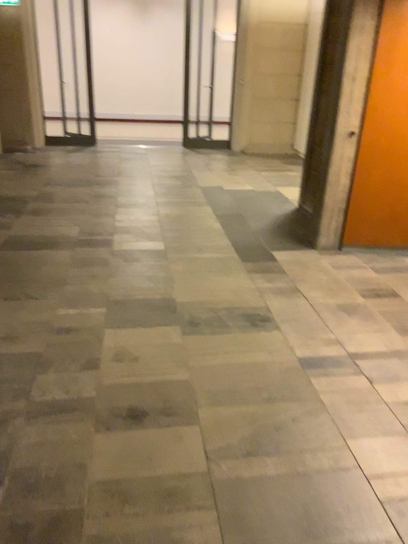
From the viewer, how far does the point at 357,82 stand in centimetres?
340

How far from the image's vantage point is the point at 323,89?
15.4 feet

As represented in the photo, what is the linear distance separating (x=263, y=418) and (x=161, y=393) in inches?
19.4

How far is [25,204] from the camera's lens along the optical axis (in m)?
4.92

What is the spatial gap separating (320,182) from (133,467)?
3685 mm

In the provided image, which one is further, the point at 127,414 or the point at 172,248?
the point at 172,248

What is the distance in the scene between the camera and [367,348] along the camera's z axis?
263cm

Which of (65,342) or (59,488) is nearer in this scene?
(59,488)

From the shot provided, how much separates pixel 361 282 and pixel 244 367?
59.9 inches

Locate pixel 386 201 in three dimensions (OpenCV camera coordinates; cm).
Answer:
(152, -53, 376)

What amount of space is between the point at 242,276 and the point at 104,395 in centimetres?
163

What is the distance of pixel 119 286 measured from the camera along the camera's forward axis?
10.5ft

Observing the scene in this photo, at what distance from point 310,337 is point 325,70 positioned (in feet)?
10.3

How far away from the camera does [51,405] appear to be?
205 centimetres

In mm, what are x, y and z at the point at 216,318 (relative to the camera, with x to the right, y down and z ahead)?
(86, 332, 2863)

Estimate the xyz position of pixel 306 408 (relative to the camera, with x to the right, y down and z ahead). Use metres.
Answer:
(0.48, 0.67, 2.14)

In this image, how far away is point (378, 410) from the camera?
215 cm

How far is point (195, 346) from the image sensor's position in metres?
2.56

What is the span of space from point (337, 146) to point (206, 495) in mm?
2916

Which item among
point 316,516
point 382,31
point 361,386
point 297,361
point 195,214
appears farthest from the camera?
point 195,214

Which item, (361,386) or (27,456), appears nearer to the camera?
(27,456)

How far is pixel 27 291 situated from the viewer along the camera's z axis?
3.08 metres

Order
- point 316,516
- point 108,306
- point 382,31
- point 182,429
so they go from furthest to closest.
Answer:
point 382,31 → point 108,306 → point 182,429 → point 316,516
